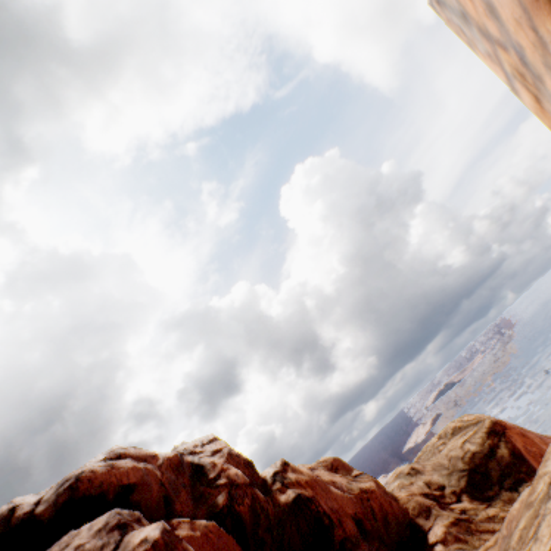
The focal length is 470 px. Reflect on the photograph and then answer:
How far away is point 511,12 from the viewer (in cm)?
380

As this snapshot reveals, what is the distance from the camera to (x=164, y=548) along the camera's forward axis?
8.21 meters

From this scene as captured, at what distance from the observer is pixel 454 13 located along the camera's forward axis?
19.2ft

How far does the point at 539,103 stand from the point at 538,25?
5.87 ft

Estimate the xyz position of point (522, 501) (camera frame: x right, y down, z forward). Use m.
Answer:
(7.93, 7.36, 14.68)

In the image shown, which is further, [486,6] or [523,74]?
[523,74]

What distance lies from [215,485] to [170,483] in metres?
1.92

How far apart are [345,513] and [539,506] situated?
744 centimetres

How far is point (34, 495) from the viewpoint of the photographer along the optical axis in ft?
40.0

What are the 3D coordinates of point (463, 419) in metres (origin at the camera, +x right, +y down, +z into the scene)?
(11.36, 8.88, 28.06)

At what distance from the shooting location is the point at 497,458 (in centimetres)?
2159

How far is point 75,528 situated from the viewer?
1063cm

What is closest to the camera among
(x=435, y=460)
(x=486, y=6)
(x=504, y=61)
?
(x=486, y=6)

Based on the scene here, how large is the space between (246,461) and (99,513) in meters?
8.08

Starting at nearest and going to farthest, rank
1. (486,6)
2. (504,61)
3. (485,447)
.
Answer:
1. (486,6)
2. (504,61)
3. (485,447)

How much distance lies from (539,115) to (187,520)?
37.2 feet

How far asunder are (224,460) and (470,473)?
486 inches

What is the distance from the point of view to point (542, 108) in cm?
503

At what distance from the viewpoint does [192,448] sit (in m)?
18.9

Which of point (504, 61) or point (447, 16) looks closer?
point (504, 61)

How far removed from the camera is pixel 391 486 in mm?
24676

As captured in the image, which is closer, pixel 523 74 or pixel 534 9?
pixel 534 9

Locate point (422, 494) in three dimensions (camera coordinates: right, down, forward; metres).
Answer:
(6.96, 10.56, 21.74)
